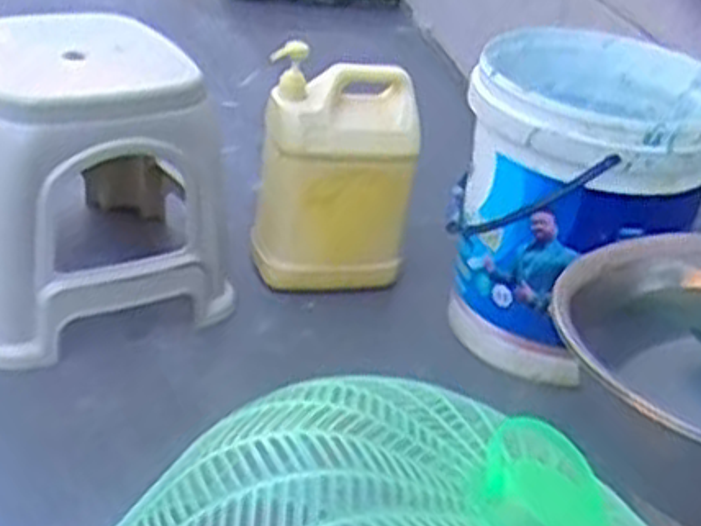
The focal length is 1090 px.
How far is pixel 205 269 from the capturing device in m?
1.272

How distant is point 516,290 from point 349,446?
0.925m

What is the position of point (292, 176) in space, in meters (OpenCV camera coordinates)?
(-0.069, -0.104, 1.304)

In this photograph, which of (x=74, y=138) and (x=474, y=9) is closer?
(x=74, y=138)

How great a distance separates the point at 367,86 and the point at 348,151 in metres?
0.092

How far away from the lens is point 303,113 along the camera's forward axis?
1.315m

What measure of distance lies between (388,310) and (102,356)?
1.244 feet

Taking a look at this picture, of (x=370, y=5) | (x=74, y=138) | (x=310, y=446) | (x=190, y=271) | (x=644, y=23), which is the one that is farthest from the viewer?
(x=370, y=5)

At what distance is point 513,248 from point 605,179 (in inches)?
5.63

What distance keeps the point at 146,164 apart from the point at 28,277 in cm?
31.5

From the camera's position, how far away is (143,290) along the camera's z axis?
1.237m

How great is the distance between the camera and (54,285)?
1.170 m

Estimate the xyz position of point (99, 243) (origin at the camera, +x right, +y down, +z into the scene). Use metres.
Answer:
(-0.349, -0.027, 1.528)

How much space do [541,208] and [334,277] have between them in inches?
12.70

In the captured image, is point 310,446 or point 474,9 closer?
point 310,446

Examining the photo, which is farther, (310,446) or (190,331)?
(190,331)

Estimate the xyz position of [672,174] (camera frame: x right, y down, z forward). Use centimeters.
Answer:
(34.3, -9.4, 114.9)

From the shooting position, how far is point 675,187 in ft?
3.826

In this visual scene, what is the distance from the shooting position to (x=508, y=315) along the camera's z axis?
4.162 feet

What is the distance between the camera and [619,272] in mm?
987

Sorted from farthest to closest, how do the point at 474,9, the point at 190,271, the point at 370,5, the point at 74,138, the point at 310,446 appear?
1. the point at 370,5
2. the point at 474,9
3. the point at 190,271
4. the point at 74,138
5. the point at 310,446

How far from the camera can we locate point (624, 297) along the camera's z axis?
3.246 ft

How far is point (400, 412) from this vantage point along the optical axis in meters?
0.382
